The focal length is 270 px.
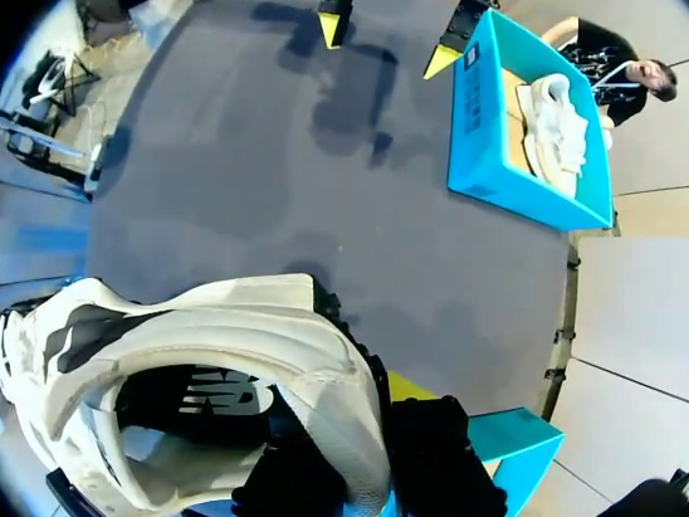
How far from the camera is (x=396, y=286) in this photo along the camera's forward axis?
0.387 metres

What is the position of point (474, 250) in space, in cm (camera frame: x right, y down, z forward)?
(21.5, -1.5, 40.2)

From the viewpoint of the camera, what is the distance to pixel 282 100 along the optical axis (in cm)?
36.5

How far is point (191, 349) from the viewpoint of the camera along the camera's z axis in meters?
0.073

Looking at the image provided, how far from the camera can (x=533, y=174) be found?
412mm

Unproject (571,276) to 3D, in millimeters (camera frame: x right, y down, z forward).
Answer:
(1566, 95, 1339)

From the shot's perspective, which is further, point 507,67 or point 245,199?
point 507,67

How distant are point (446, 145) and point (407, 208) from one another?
13.9cm

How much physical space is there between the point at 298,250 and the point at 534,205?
1.252 feet

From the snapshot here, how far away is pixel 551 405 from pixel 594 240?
126.2cm

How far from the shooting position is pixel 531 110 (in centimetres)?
38.2

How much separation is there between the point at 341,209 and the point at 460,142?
22.0 cm

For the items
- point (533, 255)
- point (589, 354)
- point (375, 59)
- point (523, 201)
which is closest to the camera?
point (523, 201)

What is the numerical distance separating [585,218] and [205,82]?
2.297 feet

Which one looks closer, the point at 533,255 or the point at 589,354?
the point at 533,255

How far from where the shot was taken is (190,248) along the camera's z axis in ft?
1.152

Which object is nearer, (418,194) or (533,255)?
(418,194)

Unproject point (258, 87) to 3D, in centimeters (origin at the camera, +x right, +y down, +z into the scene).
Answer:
(-15.0, -28.6, 36.0)

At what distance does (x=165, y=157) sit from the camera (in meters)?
0.343

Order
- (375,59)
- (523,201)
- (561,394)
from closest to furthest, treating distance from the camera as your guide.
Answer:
(523,201) < (375,59) < (561,394)

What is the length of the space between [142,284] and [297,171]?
12.22 inches

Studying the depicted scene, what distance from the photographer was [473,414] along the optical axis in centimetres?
40.8

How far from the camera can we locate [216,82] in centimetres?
35.1
